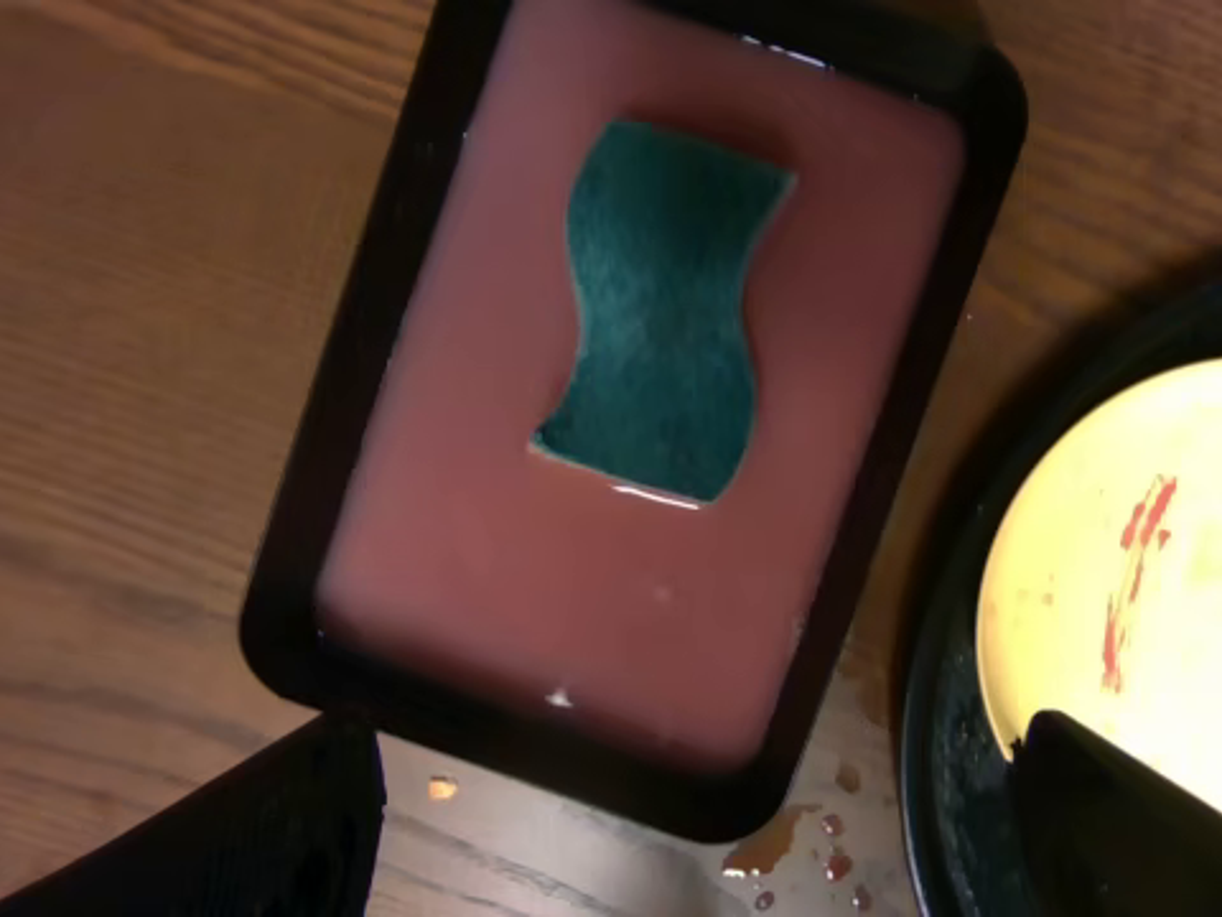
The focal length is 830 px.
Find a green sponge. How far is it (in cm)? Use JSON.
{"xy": [673, 205], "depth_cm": 26.8}
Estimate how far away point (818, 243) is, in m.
0.295
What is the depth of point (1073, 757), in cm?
8.2
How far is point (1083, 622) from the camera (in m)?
0.298
